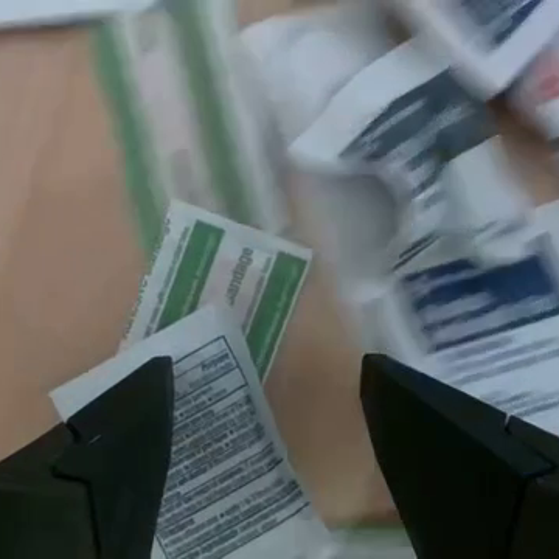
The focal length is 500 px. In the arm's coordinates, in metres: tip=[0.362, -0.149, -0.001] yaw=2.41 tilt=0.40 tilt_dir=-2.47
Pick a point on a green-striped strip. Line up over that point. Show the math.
Green-striped strip: pixel (207, 235)
Where the gripper would land: (262, 371)
Gap right in the image ≈ -0.012 m
Gap up in the image ≈ 0.030 m
Image right, in the arm's axes = (cos(yaw), sin(yaw)) = (cos(2.41), sin(2.41)) = (-0.744, 0.668)
Image up, in the arm's axes = (-sin(yaw), cos(yaw)) = (-0.668, -0.744)
Move = gap right · image right + gap up · image up = -0.012 · (-0.744, 0.668) + 0.030 · (-0.668, -0.744) = (-0.011, -0.030) m
Goal = tip + move = (0.362, -0.149) + (-0.011, -0.030) = (0.351, -0.179) m
Length of the move = √((-0.011)² + (-0.030)²) = 0.032 m
Lined up to begin with (within 0.02 m)? 0.032 ≥ 0.02, so no
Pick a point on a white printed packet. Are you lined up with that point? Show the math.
White printed packet: pixel (224, 264)
Where the gripper would land: (262, 371)
Gap right in the image ≈ -0.009 m
Gap up in the image ≈ 0.023 m
Image right, in the arm's axes = (cos(yaw), sin(yaw)) = (cos(2.41), sin(2.41)) = (-0.744, 0.668)
Image up, in the arm's axes = (-sin(yaw), cos(yaw)) = (-0.668, -0.744)
Move = gap right · image right + gap up · image up = -0.009 · (-0.744, 0.668) + 0.023 · (-0.668, -0.744) = (-0.009, -0.023) m
Goal = tip + move = (0.362, -0.149) + (-0.009, -0.023) = (0.353, -0.172) m
Length of the move = √((-0.009)² + (-0.023)²) = 0.025 m
Lined up (within 0.02 m)? 0.025 ≥ 0.02, so no
